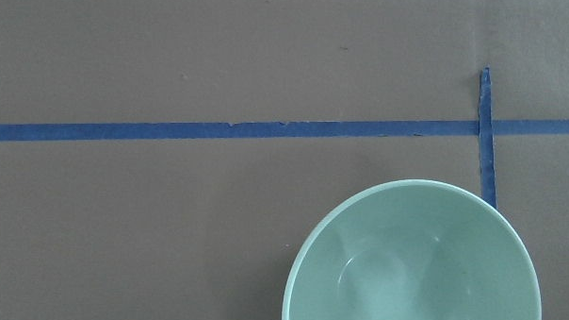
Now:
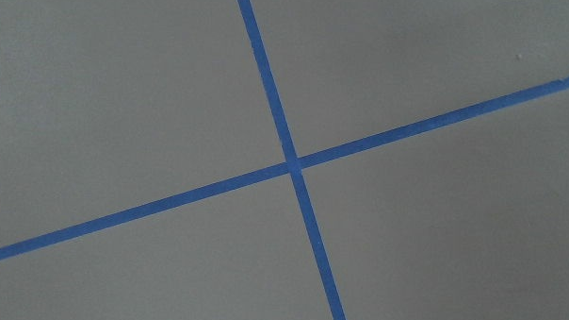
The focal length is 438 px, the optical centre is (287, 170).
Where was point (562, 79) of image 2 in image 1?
[232, 124]
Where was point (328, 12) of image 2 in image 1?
out of view
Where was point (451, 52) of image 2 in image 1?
[91, 42]
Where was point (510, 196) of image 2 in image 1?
[111, 264]
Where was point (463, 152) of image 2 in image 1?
[64, 184]
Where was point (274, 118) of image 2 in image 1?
out of view
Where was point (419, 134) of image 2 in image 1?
[8, 141]
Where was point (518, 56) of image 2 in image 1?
[183, 76]
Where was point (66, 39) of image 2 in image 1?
out of view
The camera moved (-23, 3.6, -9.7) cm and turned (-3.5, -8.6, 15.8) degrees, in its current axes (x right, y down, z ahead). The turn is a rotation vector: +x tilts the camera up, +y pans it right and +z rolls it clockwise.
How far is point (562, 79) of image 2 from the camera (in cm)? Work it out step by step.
Match in image 1: (232, 124)
Lens distortion: small
Corrected for the turn = (232, 124) rotated by (3.5, 8.6, -15.8) degrees = (283, 105)
Parallax in x = 283 - 562 = -279 px
Pixels from centre = 283 - 287 = -4 px
Depth = (focal length * move right - pixels from centre * move ahead) / parallax = (438 * (-23) - (-4) * (-9.7)) / (-279) = (-10074 - 38.8) / (-279) = -10112.8 / (-279) = 36.2 cm
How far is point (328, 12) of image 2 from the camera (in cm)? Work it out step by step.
Match in image 1: out of view, so can't triangulate
Depth: about 36.7 cm
